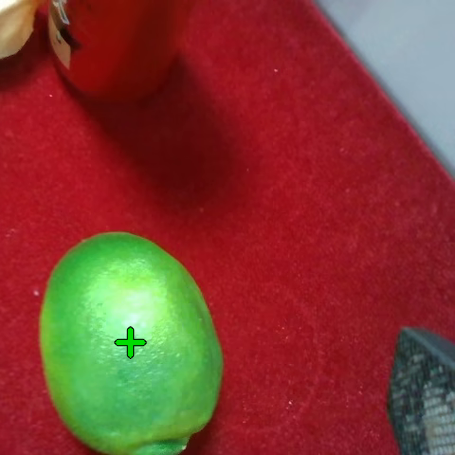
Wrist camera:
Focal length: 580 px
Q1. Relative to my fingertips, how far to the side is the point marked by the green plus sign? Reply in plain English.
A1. I'd say 0.8 centimetres to the left.

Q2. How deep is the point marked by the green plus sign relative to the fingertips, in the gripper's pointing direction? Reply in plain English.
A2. 5.7 centimetres from the fingertips.

